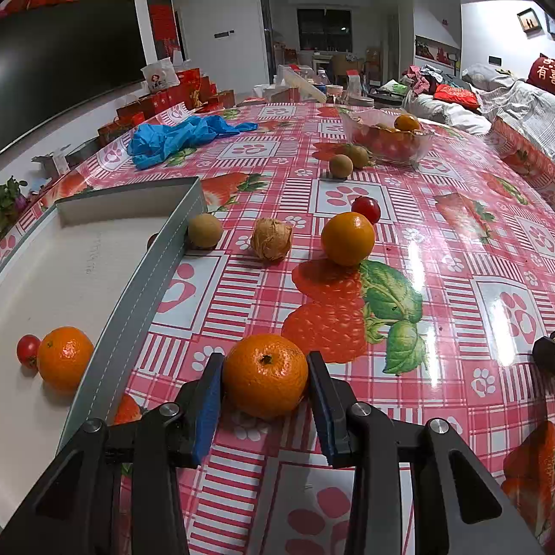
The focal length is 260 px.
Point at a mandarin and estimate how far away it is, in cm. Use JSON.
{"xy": [265, 375], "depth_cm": 9.8}
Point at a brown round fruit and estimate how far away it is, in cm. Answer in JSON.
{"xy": [205, 230], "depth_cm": 18.0}
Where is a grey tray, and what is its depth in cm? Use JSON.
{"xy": [162, 273], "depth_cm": 16.3}
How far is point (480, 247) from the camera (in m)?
0.172
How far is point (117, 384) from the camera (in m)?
0.118
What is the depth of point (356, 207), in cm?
18.7
